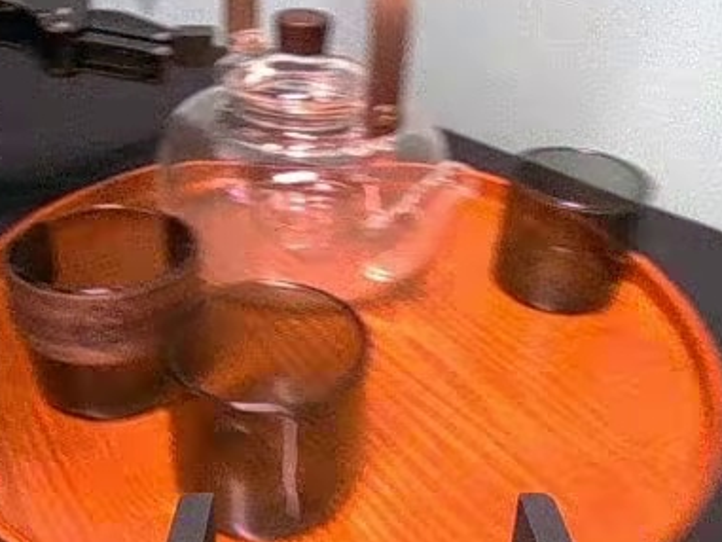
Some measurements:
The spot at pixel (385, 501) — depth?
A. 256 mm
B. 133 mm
A
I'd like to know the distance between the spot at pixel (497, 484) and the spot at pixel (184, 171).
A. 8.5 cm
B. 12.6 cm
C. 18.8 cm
C
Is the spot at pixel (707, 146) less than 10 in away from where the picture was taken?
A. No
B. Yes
A
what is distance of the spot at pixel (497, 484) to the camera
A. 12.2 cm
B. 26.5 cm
B
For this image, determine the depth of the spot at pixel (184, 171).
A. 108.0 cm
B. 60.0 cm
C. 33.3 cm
C
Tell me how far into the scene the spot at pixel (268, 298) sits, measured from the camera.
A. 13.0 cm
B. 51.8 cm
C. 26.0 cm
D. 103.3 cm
C
